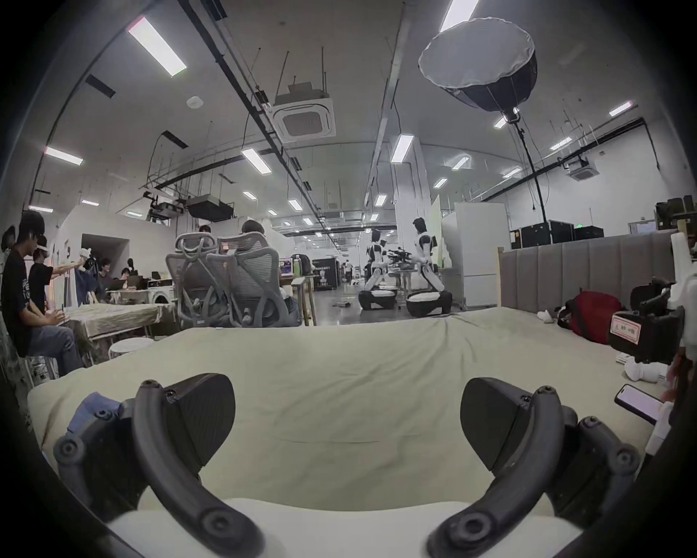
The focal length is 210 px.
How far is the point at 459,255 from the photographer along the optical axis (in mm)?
3067

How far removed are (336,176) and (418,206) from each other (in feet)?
11.332

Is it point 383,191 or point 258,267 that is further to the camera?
point 383,191

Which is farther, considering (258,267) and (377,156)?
(377,156)

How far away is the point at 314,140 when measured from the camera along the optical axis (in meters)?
5.574

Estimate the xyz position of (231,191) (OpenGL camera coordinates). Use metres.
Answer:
(-4.551, 3.402, -6.695)

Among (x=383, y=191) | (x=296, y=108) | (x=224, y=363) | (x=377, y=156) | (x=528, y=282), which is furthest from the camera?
(x=383, y=191)

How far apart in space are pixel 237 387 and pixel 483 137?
8.014 metres

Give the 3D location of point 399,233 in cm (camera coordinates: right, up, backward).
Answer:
(152.4, 140.7, -601.4)

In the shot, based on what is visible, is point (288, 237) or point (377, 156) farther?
point (288, 237)

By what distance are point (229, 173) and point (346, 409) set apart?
848.4 cm

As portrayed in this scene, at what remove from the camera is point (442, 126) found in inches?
182.74

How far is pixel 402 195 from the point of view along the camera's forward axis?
592.4 cm

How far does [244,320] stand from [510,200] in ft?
28.761

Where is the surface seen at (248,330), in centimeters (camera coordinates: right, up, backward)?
(-54.5, -27.3, -101.7)

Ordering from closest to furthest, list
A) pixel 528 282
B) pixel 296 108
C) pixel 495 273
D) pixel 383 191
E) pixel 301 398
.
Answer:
1. pixel 301 398
2. pixel 528 282
3. pixel 296 108
4. pixel 495 273
5. pixel 383 191

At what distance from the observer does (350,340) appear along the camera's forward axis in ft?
2.649

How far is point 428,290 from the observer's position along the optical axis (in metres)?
3.450

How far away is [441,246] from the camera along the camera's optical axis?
3550 mm

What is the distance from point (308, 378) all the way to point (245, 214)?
27.183ft

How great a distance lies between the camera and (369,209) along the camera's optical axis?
26.001ft

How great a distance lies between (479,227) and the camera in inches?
111.86

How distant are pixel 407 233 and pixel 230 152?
19.536 ft
